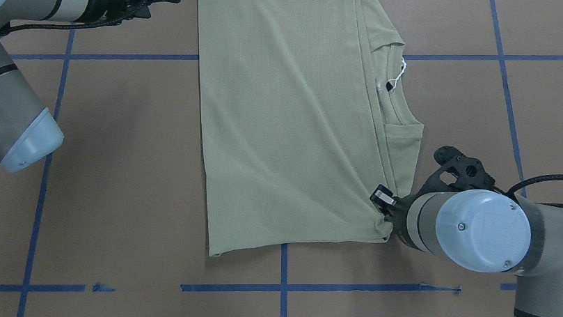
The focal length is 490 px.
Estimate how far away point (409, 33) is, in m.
0.920
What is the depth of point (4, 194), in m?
0.800
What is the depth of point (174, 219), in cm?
79.3
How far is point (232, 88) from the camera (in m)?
0.865
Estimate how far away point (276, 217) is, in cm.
77.1
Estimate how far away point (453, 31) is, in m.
0.925
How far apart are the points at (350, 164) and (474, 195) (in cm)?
34.9
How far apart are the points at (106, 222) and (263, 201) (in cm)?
26.1
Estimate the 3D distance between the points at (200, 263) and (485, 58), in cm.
61.8
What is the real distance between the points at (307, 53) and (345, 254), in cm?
36.1
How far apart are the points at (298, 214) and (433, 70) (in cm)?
36.7
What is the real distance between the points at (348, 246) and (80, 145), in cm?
48.1
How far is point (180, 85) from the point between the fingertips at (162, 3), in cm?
16.7
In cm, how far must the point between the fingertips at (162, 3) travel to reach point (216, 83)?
16.8
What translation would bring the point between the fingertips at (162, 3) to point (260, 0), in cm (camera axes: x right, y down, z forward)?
14.4, -3.9, 14.3
